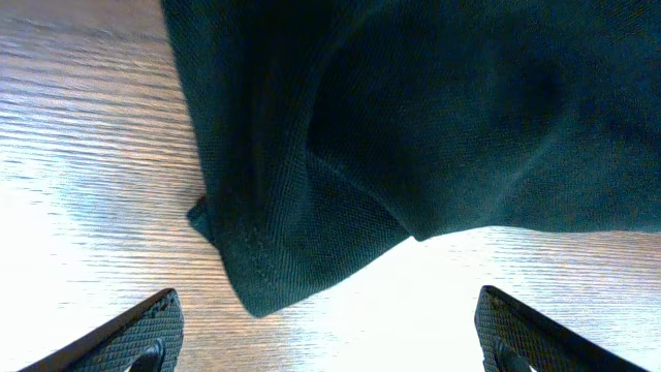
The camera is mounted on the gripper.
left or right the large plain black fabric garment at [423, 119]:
Right
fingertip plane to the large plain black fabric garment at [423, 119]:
3.0 cm
